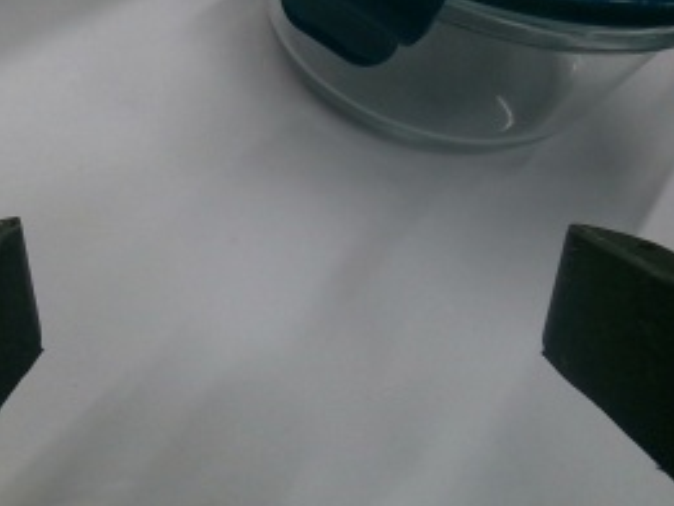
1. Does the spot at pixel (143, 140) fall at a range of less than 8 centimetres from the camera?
No.
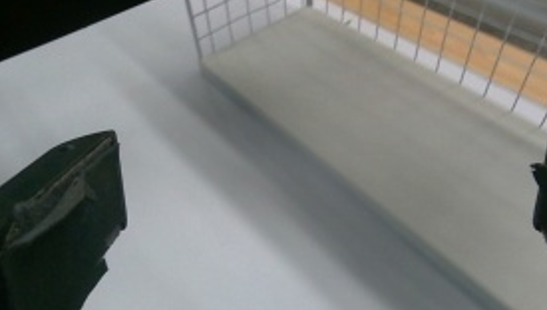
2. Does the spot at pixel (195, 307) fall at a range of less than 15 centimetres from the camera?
No.
